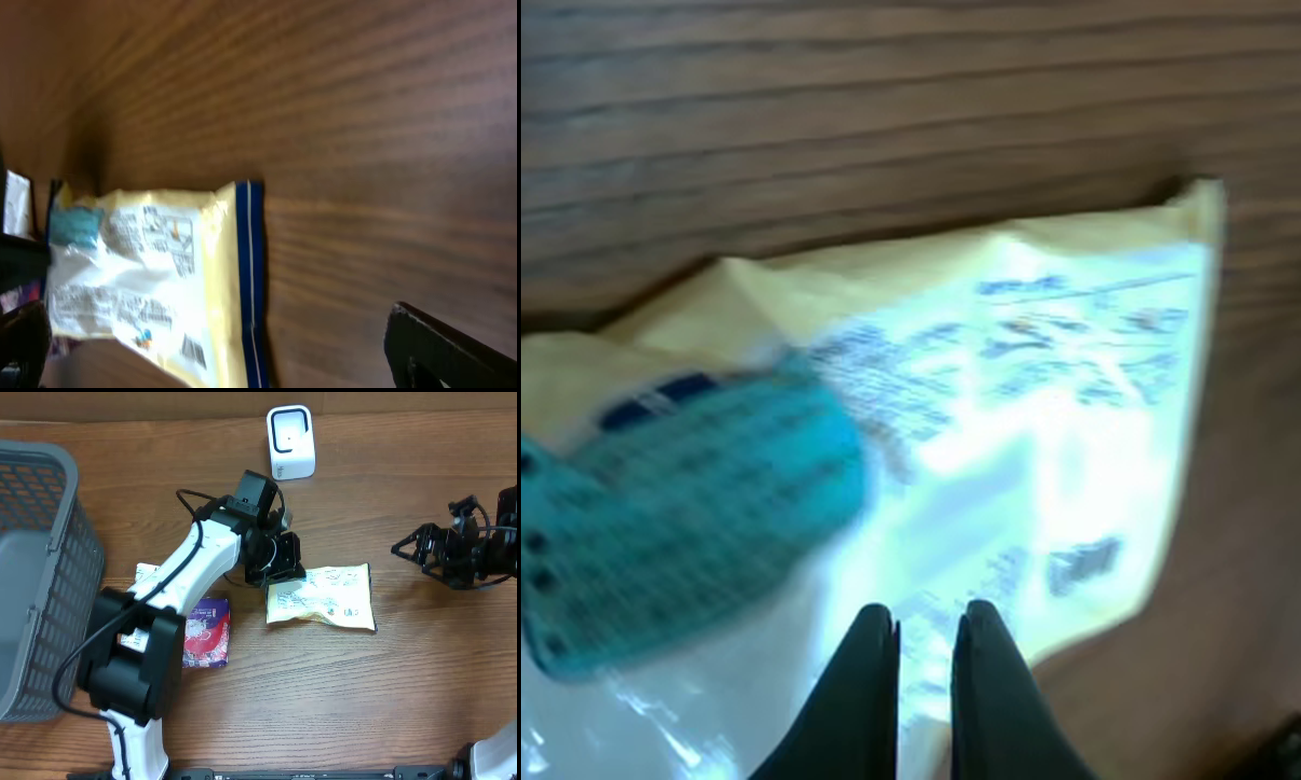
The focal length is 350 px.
From the fingertips, the distance to the barcode seen at (191, 351) comes to 0.13 m.
